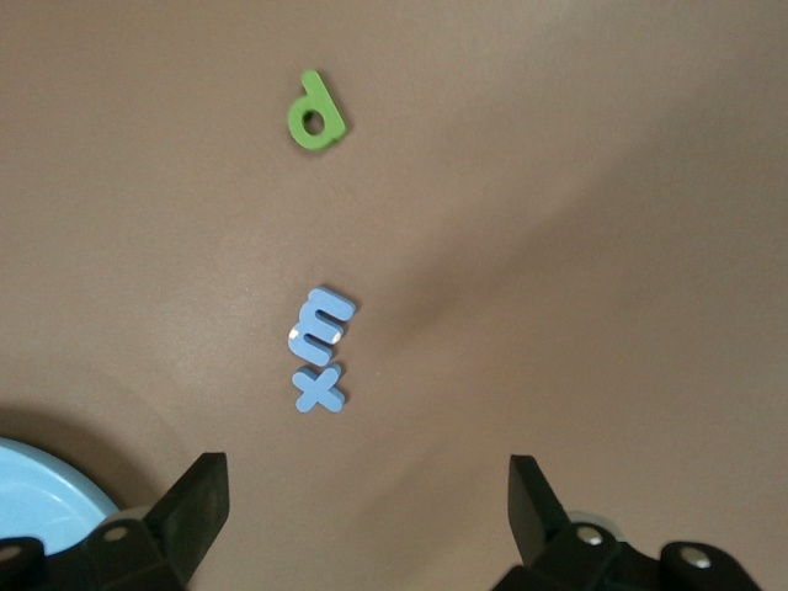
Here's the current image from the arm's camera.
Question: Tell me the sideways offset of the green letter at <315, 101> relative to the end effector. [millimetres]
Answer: I'd say 28 millimetres left.

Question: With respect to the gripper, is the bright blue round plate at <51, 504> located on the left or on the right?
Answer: Left.

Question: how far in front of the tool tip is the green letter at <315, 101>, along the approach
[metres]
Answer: 0.069 metres more.

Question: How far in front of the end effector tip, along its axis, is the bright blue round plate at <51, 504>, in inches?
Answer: 4.1 inches ahead.

